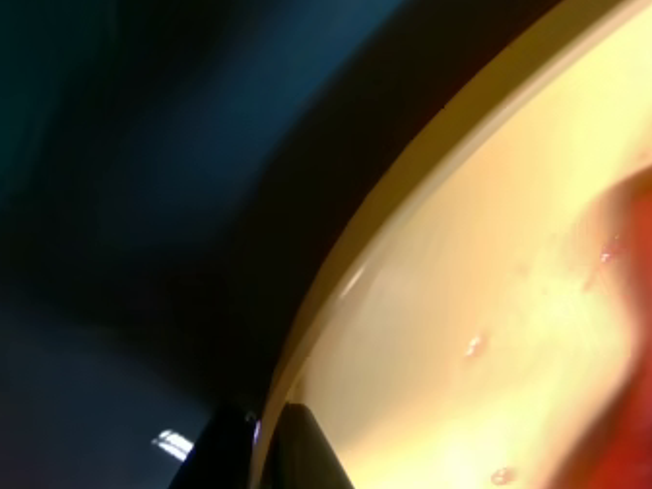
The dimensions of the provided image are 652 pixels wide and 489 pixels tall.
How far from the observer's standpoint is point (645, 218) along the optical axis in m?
0.097

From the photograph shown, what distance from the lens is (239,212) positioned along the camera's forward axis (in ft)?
0.267

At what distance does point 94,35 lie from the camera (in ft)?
0.209

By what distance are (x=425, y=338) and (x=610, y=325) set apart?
0.032 m

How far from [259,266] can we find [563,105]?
0.148 ft

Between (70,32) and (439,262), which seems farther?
(439,262)

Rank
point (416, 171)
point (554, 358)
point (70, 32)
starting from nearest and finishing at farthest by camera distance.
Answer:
point (70, 32)
point (416, 171)
point (554, 358)

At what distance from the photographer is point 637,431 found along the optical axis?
121mm

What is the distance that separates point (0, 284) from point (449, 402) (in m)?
0.071

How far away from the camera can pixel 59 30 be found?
0.063 meters

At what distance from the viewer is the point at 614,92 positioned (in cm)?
8.4

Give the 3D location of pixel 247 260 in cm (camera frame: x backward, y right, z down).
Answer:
(-8.6, -1.1, 0.2)

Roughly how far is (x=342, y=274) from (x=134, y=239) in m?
0.029

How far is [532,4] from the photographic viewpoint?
0.248 feet

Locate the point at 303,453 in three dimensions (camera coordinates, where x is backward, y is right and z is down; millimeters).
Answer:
(-77, -3, 25)

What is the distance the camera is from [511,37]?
0.078 metres

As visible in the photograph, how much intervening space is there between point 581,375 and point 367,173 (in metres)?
0.056

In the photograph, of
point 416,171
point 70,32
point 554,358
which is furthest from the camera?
point 554,358

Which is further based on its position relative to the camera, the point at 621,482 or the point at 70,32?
the point at 621,482

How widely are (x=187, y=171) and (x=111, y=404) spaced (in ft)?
0.140

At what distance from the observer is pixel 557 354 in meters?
0.107

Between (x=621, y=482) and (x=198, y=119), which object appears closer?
(x=198, y=119)

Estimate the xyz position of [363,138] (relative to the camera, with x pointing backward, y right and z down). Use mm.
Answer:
(-80, 5, -13)
